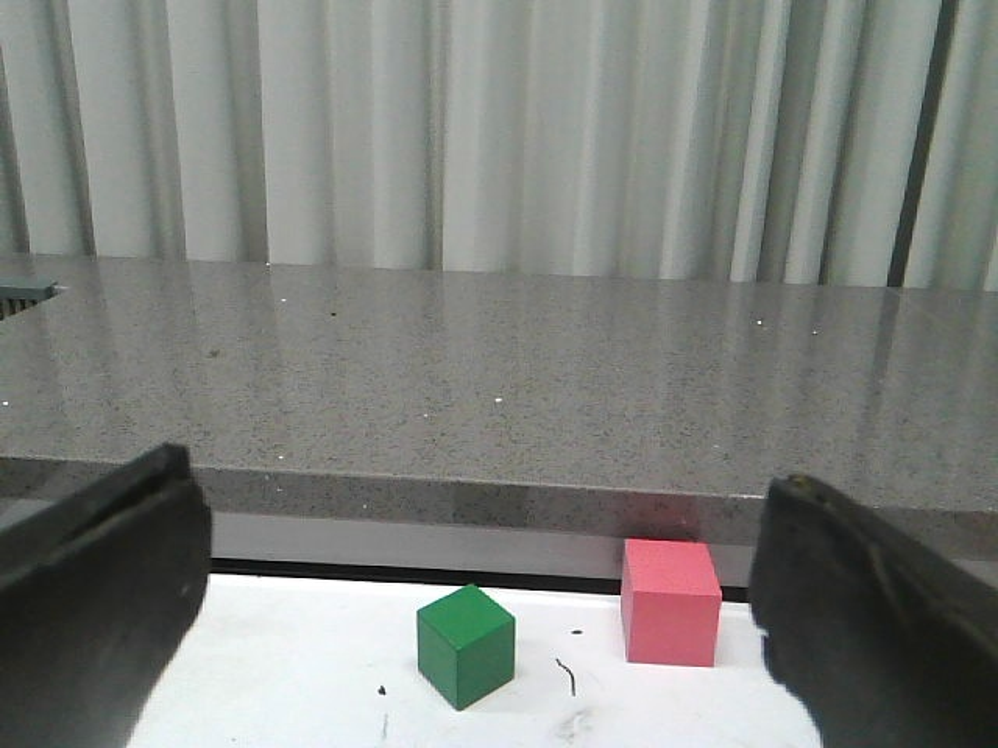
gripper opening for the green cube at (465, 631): 0.072 meters.
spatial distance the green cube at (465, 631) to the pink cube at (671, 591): 0.141 meters.
